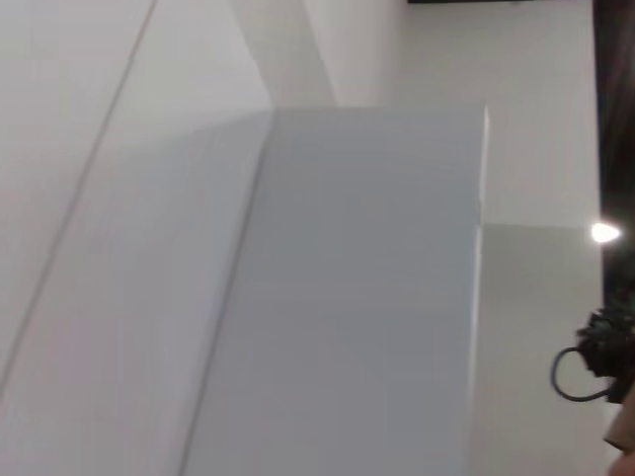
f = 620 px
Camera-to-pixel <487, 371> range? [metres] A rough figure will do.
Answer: 1.46
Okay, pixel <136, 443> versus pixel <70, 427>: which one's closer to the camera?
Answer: pixel <70, 427>
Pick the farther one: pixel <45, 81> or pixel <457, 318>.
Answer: pixel <457, 318>
